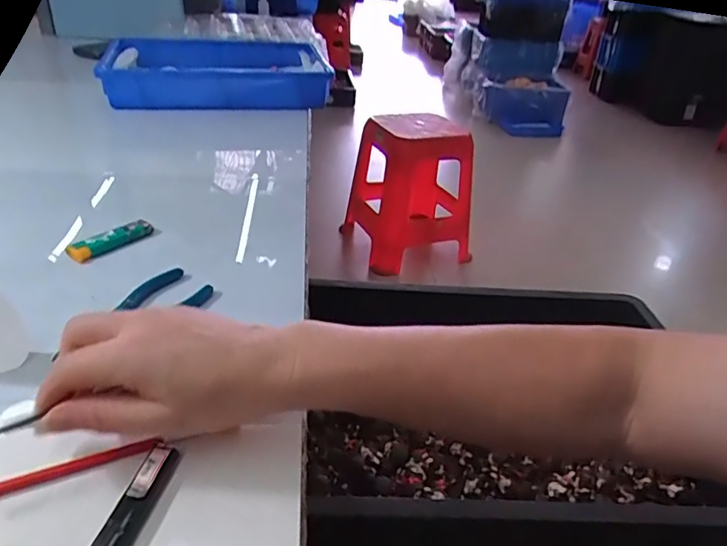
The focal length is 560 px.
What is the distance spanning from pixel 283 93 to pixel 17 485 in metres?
0.712

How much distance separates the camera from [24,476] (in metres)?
0.301

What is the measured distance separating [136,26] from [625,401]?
130.7cm

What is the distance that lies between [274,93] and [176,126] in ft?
0.532

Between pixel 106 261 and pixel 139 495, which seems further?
pixel 106 261

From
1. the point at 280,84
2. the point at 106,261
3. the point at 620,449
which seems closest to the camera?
the point at 620,449

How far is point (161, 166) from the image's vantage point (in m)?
0.929

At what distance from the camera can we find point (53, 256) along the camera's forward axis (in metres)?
0.486

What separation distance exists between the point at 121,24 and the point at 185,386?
4.100 ft

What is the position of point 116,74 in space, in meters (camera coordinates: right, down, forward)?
(-0.378, -0.303, 0.850)

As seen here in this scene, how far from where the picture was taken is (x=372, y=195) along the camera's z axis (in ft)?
6.557

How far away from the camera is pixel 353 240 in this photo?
2137 millimetres

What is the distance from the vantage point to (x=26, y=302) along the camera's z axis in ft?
1.393

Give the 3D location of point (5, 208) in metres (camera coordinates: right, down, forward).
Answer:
(-0.356, -0.065, 0.554)

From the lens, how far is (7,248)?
48.7 cm

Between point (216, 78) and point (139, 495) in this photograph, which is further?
point (216, 78)

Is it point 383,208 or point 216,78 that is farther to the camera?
point 383,208

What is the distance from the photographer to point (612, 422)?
1.034ft

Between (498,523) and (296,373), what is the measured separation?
0.323 metres

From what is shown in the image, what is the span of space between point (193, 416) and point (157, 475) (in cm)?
4.4

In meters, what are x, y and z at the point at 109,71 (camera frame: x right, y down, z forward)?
(-0.386, -0.306, 0.846)

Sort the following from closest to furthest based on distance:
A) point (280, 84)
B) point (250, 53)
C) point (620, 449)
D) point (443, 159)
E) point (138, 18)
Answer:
point (620, 449), point (280, 84), point (250, 53), point (138, 18), point (443, 159)

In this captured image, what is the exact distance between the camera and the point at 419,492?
0.595 m
